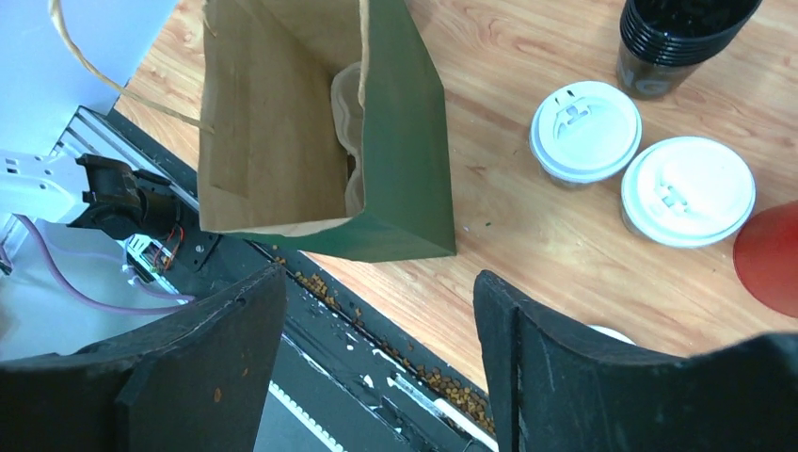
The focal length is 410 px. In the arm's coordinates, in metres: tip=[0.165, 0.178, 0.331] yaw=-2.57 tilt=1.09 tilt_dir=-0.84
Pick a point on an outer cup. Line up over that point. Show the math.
Outer cup: at (687, 191)
Where the gripper would land: (476, 291)
Gap right in the picture ≈ 0.179 m
Gap up in the picture ≈ 0.073 m
Picture right, in the arm's axes = (cos(yaw), sin(yaw)) = (cos(-2.57), sin(-2.57)) = (-0.841, -0.541)
Picture up, in the arm's axes = (-sin(yaw), cos(yaw)) = (0.541, -0.841)
Move = gap right · picture right + gap up · picture up = 0.179 · (-0.841, -0.541) + 0.073 · (0.541, -0.841) = (-0.111, -0.158) m
New position = tip + move = (0.165, 0.178) + (-0.111, -0.158) = (0.054, 0.020) m
Length of the move = √((-0.111)² + (-0.158)²) = 0.193 m
Lined up to begin with (within 0.02 m)? 0.193 ≥ 0.02, so no
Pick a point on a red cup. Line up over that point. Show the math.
Red cup: at (773, 257)
Where the gripper would land: (476, 291)
Gap right in the picture ≈ 0.245 m
Gap up in the picture ≈ 0.023 m
Picture right, in the arm's axes = (cos(yaw), sin(yaw)) = (cos(-2.57), sin(-2.57)) = (-0.841, -0.541)
Picture up, in the arm's axes = (-sin(yaw), cos(yaw)) = (0.541, -0.841)
Move = gap right · picture right + gap up · picture up = 0.245 · (-0.841, -0.541) + 0.023 · (0.541, -0.841) = (-0.194, -0.152) m
New position = tip + move = (0.165, 0.178) + (-0.194, -0.152) = (-0.029, 0.026) m
Length of the move = √((-0.194)² + (-0.152)²) = 0.246 m
Lined up to begin with (within 0.02 m)? 0.246 ≥ 0.02, so no
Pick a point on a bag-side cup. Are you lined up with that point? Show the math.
Bag-side cup: at (585, 130)
Where the gripper would land: (476, 291)
Gap right in the picture ≈ 0.110 m
Gap up in the picture ≈ 0.132 m
Picture right, in the arm's axes = (cos(yaw), sin(yaw)) = (cos(-2.57), sin(-2.57)) = (-0.841, -0.541)
Picture up, in the arm's axes = (-sin(yaw), cos(yaw)) = (0.541, -0.841)
Move = gap right · picture right + gap up · picture up = 0.110 · (-0.841, -0.541) + 0.132 · (0.541, -0.841) = (-0.021, -0.171) m
New position = tip + move = (0.165, 0.178) + (-0.021, -0.171) = (0.144, 0.007) m
Length of the move = √((-0.021)² + (-0.171)²) = 0.172 m
Lined up (within 0.02 m)? 0.172 ≥ 0.02, so no
